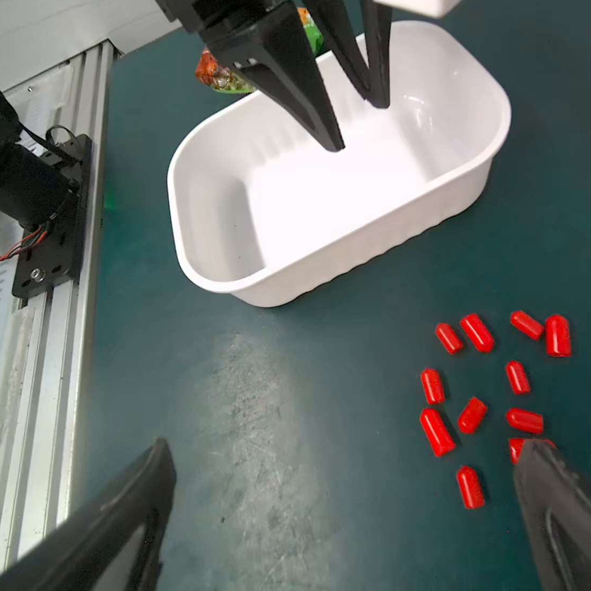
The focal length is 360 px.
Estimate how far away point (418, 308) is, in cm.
26.7
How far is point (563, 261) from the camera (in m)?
0.257
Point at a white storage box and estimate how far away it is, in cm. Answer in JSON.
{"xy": [285, 211], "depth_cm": 33.8}
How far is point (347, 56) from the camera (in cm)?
17.8
